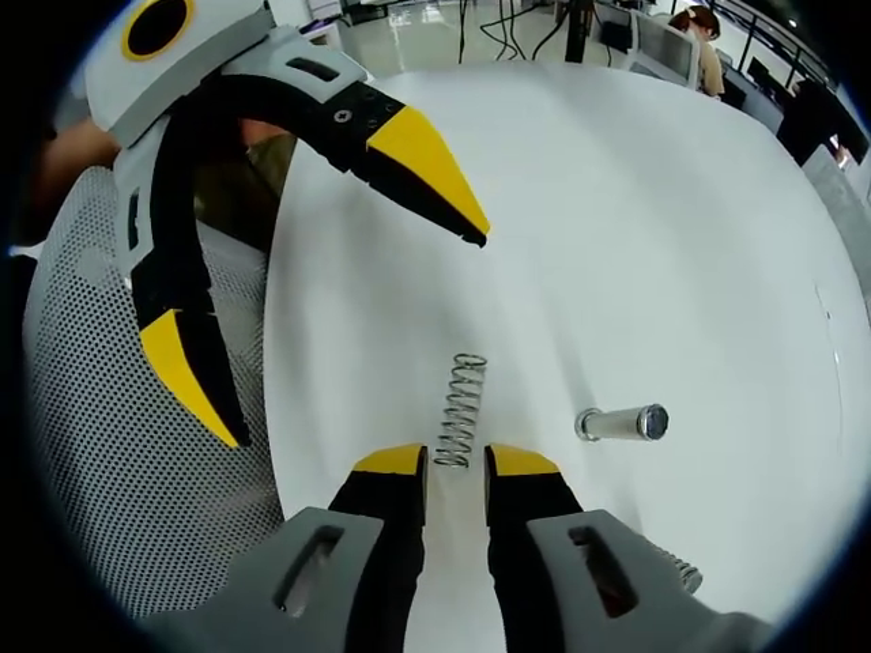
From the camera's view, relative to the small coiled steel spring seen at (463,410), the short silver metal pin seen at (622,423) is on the right.
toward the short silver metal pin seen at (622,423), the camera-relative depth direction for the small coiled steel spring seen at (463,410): closer
